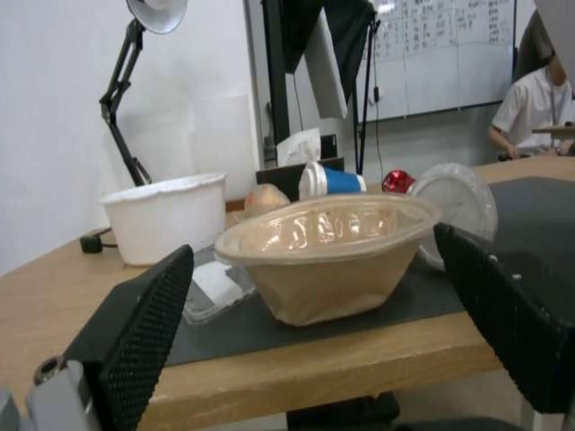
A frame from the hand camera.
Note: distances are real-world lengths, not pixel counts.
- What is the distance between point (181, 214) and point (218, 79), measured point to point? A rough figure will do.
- 43 centimetres
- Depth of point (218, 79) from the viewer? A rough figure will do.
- It's about 79 centimetres away.
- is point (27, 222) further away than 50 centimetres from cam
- yes
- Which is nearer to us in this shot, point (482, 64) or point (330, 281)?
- Looks like point (330, 281).
